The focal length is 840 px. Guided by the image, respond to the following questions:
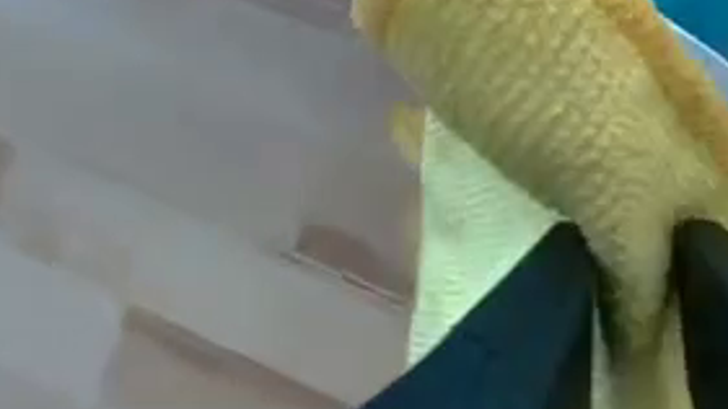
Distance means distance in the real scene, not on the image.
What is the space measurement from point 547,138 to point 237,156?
25.4 cm

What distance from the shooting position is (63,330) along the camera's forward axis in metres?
0.373

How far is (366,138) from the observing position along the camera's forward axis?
31.8 centimetres

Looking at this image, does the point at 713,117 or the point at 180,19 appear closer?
the point at 713,117

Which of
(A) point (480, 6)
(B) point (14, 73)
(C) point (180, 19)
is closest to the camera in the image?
(A) point (480, 6)

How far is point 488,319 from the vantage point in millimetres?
76

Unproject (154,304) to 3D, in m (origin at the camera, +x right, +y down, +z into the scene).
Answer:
(-0.077, 0.037, 0.356)

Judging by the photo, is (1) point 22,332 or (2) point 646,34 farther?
(1) point 22,332

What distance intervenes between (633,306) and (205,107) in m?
0.266

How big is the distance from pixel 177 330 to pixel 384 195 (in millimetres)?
99

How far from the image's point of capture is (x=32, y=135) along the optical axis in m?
0.375

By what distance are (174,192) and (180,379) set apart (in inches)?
2.81

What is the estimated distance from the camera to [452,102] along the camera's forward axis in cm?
9.9

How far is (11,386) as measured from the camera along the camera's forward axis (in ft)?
1.259

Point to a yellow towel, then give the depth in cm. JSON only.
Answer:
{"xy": [576, 138], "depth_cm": 9.4}

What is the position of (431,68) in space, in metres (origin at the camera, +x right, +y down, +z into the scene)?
(0.008, -0.016, 0.098)

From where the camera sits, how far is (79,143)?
0.366 m

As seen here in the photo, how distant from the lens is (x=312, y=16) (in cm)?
32.3
